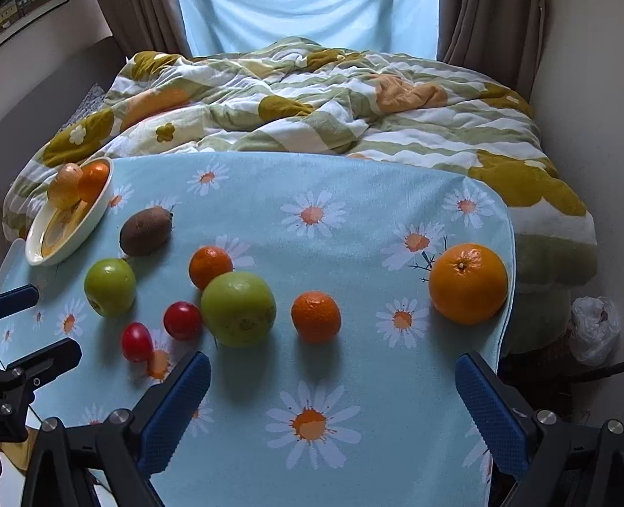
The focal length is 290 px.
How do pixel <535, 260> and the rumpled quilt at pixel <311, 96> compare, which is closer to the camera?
Pixel <535, 260>

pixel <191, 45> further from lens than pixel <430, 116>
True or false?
True

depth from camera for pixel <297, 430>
7 in

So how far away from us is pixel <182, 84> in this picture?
31 in

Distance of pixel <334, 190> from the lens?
11 in

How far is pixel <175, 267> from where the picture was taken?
10 in

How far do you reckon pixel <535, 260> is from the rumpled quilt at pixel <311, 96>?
29 in

